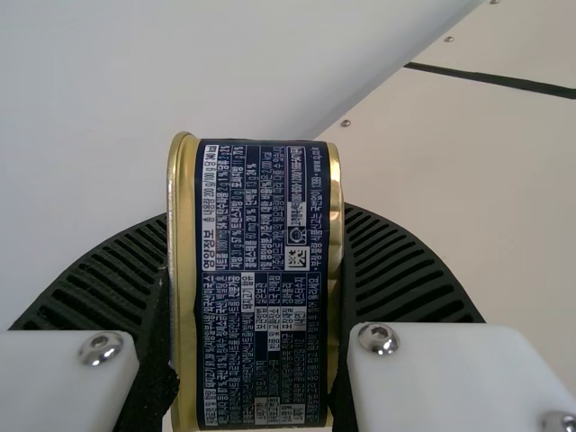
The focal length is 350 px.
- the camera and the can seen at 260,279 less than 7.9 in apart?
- yes
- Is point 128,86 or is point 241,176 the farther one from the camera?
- point 128,86
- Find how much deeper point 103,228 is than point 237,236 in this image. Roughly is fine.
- 13 in
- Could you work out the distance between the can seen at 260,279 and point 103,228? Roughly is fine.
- 15 in
